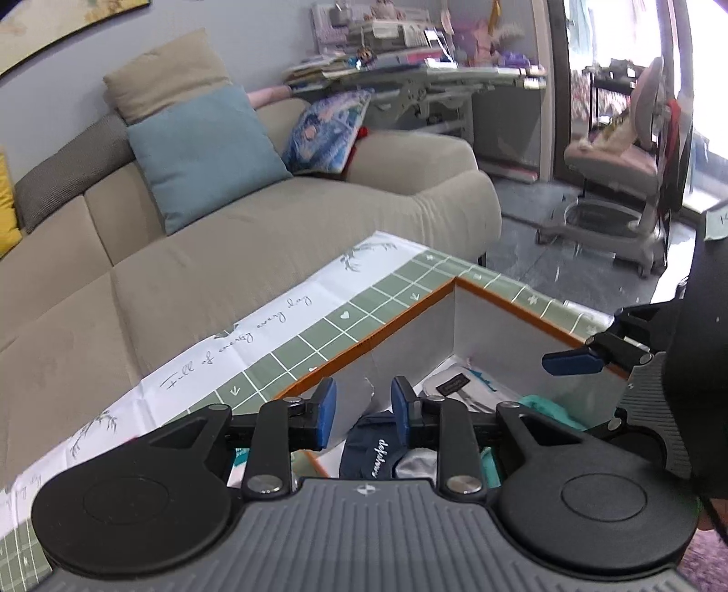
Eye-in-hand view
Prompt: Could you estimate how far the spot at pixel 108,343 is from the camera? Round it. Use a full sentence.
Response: Measured from the camera, the spot at pixel 108,343 is 52cm away.

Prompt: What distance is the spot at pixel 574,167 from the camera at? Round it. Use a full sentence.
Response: From the lens, the spot at pixel 574,167 is about 99cm away.

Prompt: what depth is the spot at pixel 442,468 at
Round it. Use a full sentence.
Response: The spot at pixel 442,468 appears at a camera distance of 6cm.

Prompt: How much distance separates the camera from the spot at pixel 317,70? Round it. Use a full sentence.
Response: The camera's distance to the spot at pixel 317,70 comes out to 108cm.

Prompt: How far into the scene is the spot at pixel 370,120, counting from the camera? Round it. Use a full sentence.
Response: From where the picture was taken, the spot at pixel 370,120 is about 128cm away.

